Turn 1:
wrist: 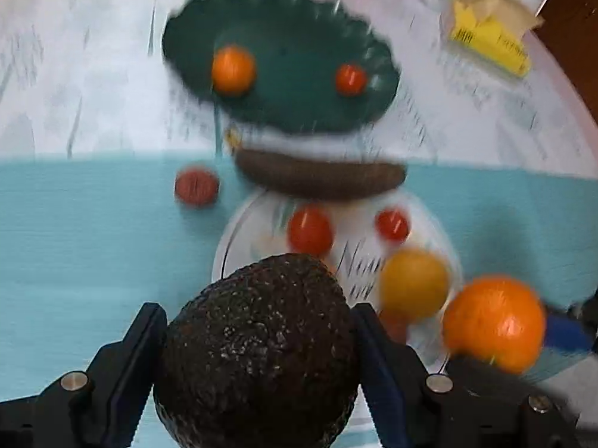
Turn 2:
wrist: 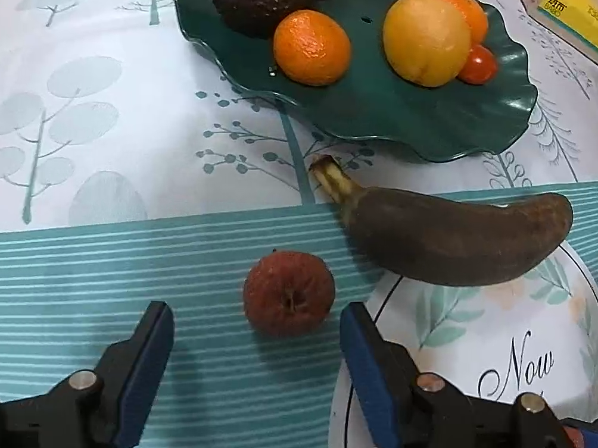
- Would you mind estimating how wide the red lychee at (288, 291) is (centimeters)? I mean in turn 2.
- 3.1 cm
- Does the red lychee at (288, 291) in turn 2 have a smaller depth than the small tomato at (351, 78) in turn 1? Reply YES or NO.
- YES
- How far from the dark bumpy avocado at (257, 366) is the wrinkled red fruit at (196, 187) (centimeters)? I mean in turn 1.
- 18.1 cm
